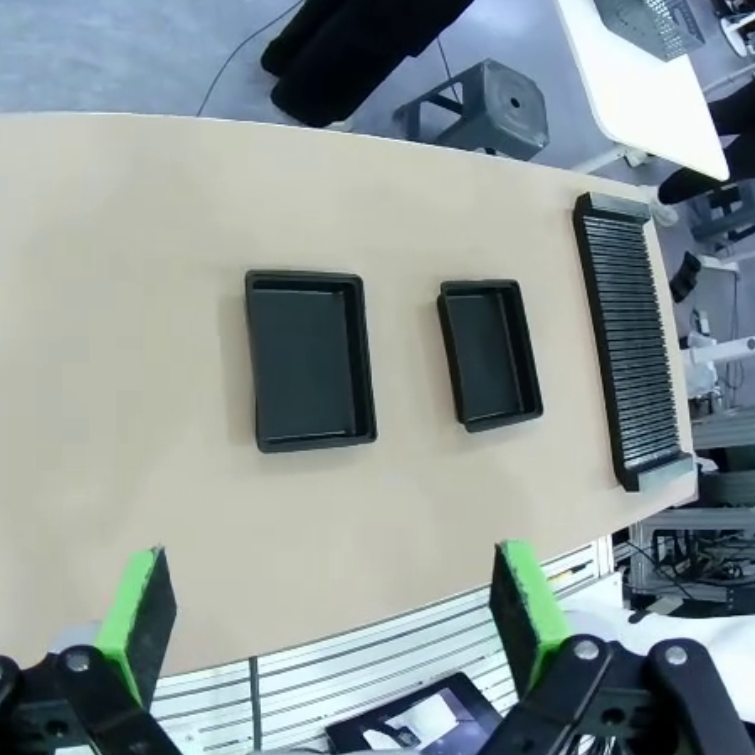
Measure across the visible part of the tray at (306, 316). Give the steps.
Real span ≈ 13.0 cm
Edges: (253, 362), (369, 354)
Span in the image = √((369 − 253)² + (362 − 354)²) = 116 px
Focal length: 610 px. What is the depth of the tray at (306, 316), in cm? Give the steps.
Depth = focal length × real span / span in the image = 610 × 13.0 / 116 = 68.4 cm
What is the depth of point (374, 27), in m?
1.311
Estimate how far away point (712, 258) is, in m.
2.619
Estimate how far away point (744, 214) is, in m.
2.495
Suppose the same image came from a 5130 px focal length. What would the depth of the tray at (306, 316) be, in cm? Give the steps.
Depth = focal length × real span / span in the image = 5130 × 13.0 / 116 = 574.9 cm
